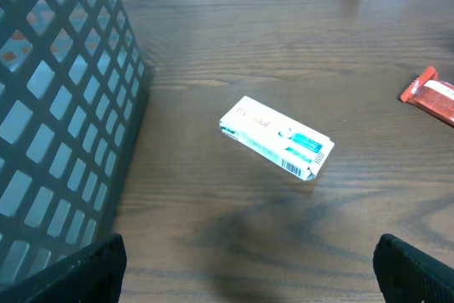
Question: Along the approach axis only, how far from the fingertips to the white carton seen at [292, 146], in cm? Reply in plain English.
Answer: About 20.3 cm.

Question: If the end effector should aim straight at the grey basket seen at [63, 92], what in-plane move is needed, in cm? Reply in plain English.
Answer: It needs 14.0 cm to the left and 2.3 cm up.

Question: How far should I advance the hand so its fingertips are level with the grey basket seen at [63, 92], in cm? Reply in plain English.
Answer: About 13.1 cm, forward only.

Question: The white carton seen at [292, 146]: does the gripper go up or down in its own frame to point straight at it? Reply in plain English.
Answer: To aim directly at the white carton seen at [292, 146], the end effector must shift, in its own frame, down.

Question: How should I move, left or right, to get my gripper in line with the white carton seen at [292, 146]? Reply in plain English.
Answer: Looks like right.

